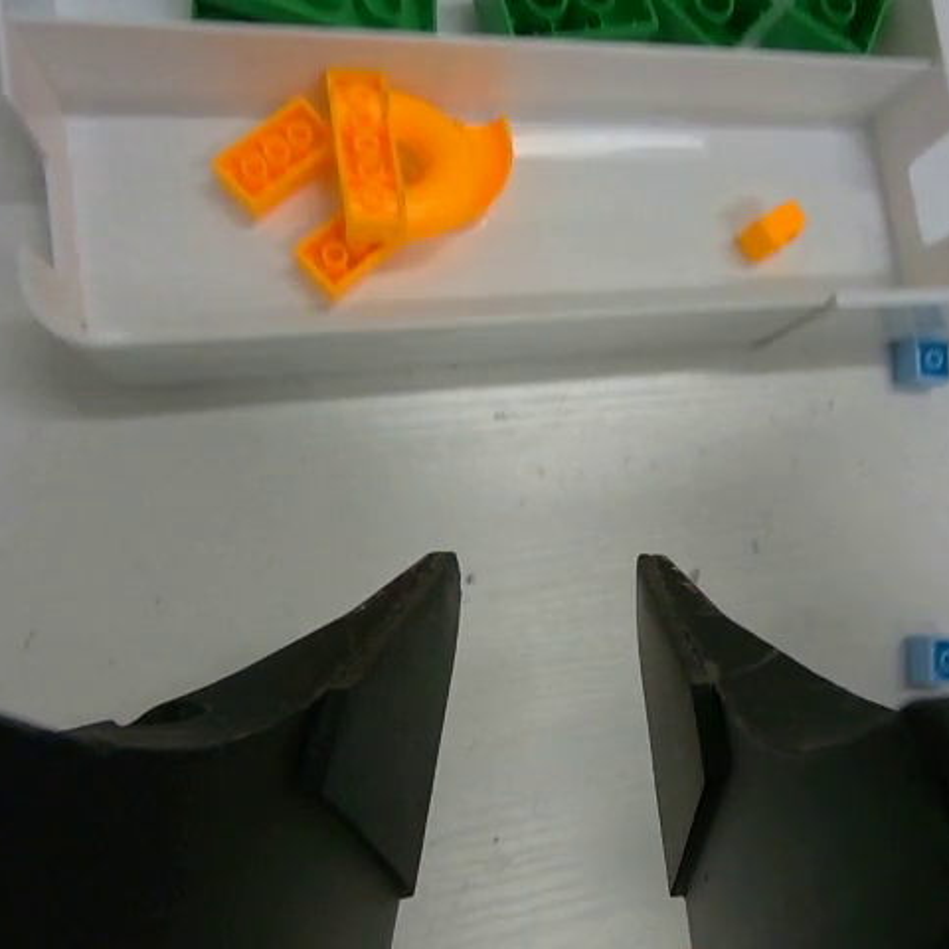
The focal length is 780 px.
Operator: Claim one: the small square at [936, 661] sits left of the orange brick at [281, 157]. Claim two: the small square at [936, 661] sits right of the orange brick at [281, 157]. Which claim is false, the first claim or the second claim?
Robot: The first claim
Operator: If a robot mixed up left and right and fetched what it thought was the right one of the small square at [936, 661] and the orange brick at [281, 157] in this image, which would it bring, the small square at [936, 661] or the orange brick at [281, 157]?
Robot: The orange brick
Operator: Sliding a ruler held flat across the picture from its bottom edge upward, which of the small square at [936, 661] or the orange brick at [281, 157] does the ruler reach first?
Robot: The small square
